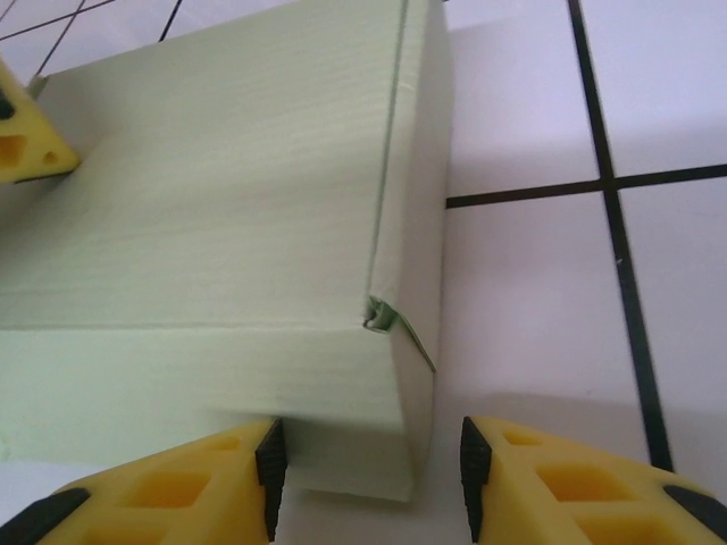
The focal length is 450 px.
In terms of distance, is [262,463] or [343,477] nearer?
[262,463]

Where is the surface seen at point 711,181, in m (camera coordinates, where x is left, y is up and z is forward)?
(-0.084, 0.023, 0.107)

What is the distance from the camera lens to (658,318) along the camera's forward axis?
3.83 inches

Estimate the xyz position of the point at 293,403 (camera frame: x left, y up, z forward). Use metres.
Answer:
(0.014, -0.026, 0.092)

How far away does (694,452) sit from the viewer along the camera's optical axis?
0.084 meters

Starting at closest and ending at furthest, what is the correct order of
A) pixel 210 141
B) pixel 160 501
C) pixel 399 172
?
pixel 160 501, pixel 399 172, pixel 210 141

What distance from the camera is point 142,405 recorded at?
109 mm

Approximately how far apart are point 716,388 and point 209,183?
121 mm

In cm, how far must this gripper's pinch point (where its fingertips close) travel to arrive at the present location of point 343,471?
1.2

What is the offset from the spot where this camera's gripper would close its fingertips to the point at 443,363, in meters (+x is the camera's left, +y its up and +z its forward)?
(-0.017, 0.013, 0.016)

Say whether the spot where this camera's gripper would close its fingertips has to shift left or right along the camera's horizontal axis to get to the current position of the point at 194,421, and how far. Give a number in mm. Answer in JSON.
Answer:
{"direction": "left", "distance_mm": 42}

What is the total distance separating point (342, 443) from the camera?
9.4cm

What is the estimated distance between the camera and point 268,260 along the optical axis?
3.72 inches

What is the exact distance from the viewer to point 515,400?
99 mm

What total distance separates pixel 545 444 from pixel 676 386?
1.43 inches

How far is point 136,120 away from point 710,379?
0.166 meters

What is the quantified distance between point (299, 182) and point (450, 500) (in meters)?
0.077

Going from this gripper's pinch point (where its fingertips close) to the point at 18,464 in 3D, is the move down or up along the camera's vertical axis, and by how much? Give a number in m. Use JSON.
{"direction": "down", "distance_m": 0.024}

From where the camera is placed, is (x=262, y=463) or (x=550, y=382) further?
(x=550, y=382)

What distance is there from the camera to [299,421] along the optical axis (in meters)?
0.094

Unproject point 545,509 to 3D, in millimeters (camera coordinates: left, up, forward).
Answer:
(-24, -30, 58)

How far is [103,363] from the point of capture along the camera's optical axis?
0.106 metres

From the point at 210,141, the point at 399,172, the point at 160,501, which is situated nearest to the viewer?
the point at 160,501

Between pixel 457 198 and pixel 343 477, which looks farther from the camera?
pixel 457 198

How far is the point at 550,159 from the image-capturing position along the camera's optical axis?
12.5 cm

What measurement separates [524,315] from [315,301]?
0.053 metres
